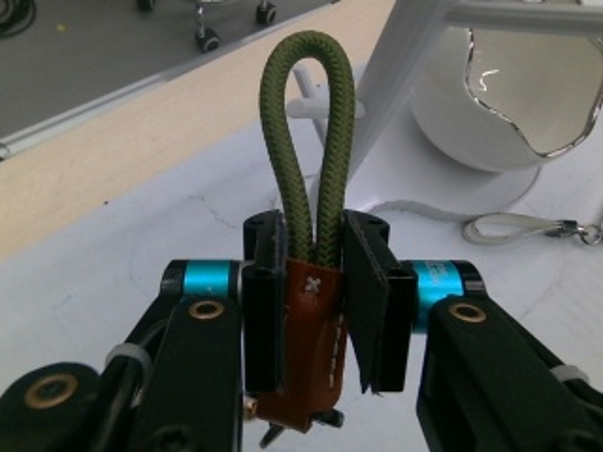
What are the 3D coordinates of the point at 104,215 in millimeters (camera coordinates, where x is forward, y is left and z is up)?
(275, 137, 7)

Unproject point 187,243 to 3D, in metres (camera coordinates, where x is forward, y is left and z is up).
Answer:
(0.279, 0.079, -0.012)

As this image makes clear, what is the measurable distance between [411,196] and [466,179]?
0.166ft

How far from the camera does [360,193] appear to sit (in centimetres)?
30.3

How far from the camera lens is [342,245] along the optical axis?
0.10 meters

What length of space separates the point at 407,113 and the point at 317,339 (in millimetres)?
281

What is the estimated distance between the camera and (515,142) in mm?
262

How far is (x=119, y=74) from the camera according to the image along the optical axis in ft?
3.46

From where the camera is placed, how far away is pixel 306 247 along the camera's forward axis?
0.328 feet

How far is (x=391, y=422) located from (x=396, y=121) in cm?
22.0

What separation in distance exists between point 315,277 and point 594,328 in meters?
0.31

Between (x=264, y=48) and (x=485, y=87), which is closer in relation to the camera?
(x=485, y=87)

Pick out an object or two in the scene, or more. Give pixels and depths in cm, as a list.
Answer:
- keychain [311, 274]: 9.4 cm

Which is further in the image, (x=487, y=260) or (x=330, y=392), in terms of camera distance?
(x=487, y=260)

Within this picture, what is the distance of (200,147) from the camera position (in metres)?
0.33

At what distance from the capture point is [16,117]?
952 millimetres

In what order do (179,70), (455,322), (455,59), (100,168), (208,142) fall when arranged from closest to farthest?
(455,322), (455,59), (100,168), (208,142), (179,70)

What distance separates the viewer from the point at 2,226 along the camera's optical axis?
0.907ft
